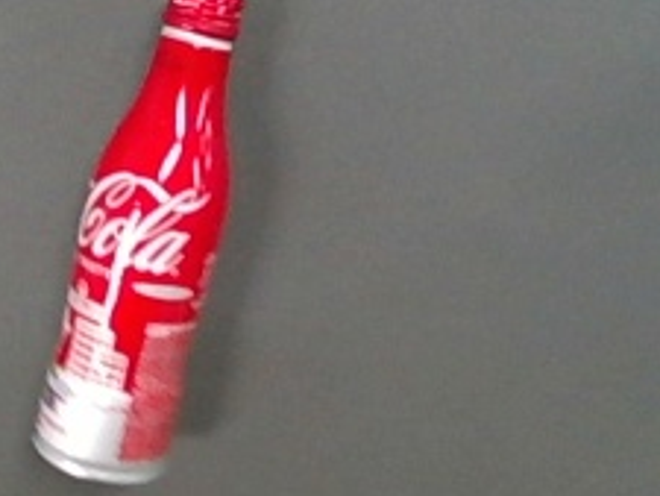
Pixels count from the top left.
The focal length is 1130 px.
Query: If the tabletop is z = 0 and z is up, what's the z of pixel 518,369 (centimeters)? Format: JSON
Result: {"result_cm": 0.0}
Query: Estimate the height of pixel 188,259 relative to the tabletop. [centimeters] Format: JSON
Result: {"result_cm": 5.2}
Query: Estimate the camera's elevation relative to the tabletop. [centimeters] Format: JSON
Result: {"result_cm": 44.7}
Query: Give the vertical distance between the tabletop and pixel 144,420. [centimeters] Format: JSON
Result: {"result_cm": 4.8}
